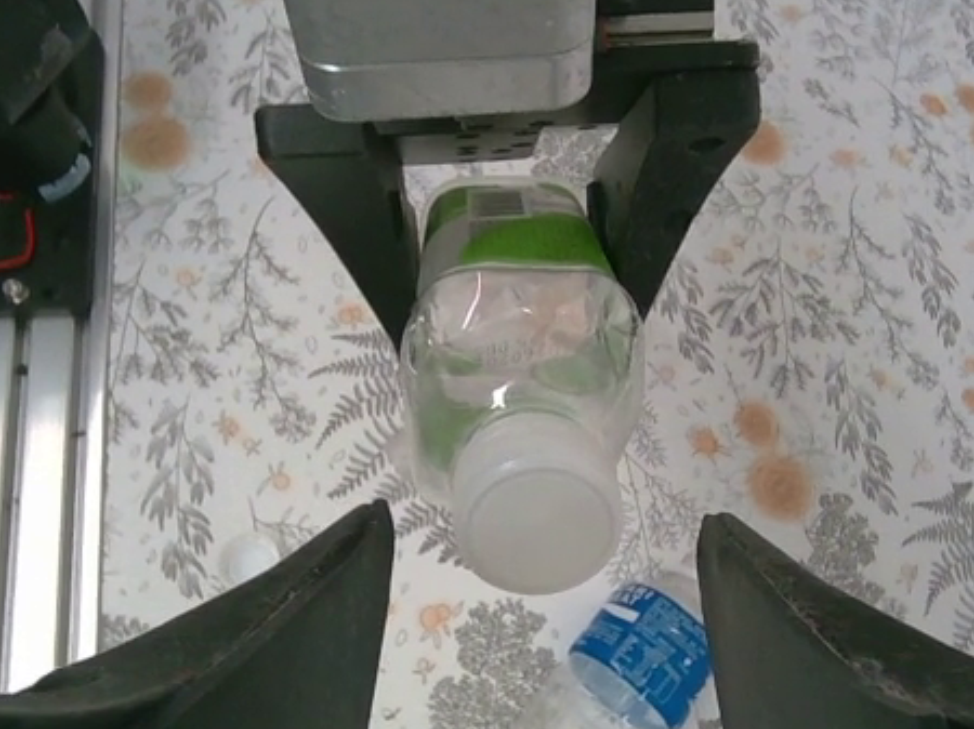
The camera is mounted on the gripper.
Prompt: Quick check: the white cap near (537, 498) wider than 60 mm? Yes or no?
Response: No

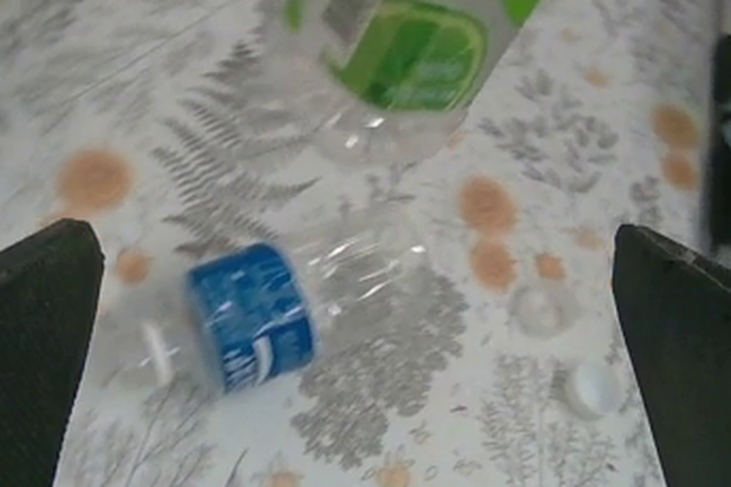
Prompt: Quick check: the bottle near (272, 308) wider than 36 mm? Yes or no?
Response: Yes

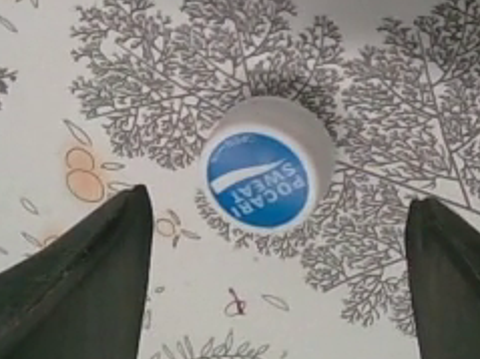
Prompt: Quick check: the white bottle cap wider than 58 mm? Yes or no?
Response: No

